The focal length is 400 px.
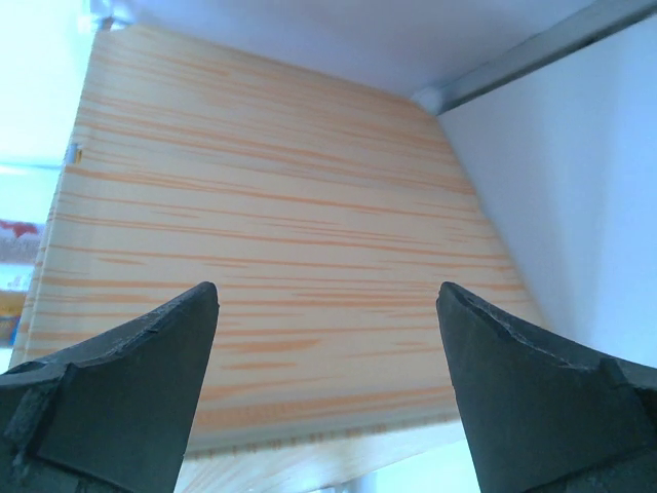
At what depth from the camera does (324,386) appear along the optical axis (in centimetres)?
19.1

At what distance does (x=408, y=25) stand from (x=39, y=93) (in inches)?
17.13

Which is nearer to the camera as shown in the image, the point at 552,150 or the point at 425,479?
the point at 552,150

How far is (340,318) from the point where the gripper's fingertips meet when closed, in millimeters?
72

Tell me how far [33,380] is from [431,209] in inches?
11.22

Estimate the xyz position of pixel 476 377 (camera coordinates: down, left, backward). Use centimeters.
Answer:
(3.6, -4.0, -11.1)

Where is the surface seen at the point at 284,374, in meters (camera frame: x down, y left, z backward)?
(0.059, 0.022, -0.186)

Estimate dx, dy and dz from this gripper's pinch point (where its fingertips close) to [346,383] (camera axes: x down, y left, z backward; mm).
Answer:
(51, -9, -47)

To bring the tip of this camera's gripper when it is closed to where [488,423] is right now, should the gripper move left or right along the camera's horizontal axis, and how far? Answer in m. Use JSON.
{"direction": "right", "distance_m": 0.042}

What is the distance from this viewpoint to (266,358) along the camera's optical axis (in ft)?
0.610

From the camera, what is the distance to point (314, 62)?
13.76 inches

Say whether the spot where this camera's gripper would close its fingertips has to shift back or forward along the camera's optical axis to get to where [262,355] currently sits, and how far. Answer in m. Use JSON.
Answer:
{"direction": "forward", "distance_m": 0.036}

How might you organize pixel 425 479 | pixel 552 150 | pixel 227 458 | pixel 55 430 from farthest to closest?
pixel 425 479, pixel 552 150, pixel 227 458, pixel 55 430

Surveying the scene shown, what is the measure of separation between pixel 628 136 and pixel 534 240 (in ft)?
0.303

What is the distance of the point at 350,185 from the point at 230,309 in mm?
133

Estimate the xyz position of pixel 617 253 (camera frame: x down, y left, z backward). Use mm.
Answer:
(4, -183, -254)

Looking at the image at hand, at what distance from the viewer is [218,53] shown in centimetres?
30.0

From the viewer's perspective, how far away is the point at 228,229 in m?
0.217

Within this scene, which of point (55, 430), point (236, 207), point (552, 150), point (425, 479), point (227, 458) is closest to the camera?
point (55, 430)

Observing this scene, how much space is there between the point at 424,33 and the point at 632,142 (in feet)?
0.570

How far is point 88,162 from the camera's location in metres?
0.202

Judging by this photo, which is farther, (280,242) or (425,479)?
(425,479)

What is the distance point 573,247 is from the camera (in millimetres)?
281

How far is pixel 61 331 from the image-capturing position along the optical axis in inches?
6.14

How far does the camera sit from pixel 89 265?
174mm

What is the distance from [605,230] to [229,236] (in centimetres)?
24.0

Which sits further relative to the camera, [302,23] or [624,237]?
[302,23]
